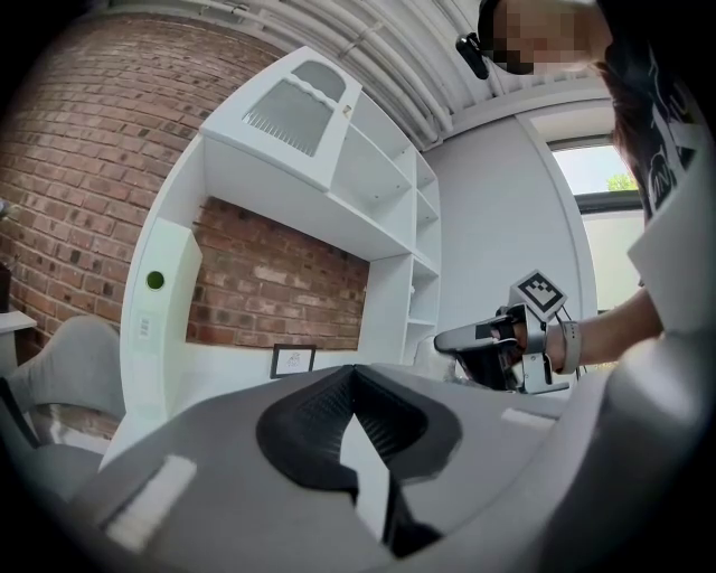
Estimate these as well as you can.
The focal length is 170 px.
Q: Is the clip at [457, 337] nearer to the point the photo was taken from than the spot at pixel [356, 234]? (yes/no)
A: Yes
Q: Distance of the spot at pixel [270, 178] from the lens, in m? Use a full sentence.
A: The spot at pixel [270, 178] is at a depth of 0.327 metres.
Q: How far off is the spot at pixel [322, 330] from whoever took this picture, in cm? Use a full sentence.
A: Along the camera's viewing axis, the spot at pixel [322, 330] is 70.9 centimetres out.
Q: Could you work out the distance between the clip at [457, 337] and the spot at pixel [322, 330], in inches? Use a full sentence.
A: The clip at [457, 337] and the spot at pixel [322, 330] are 23.4 inches apart.
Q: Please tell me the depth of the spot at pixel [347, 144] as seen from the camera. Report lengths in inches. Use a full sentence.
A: Along the camera's viewing axis, the spot at pixel [347, 144] is 20.4 inches out.
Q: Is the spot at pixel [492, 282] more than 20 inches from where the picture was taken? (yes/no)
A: Yes
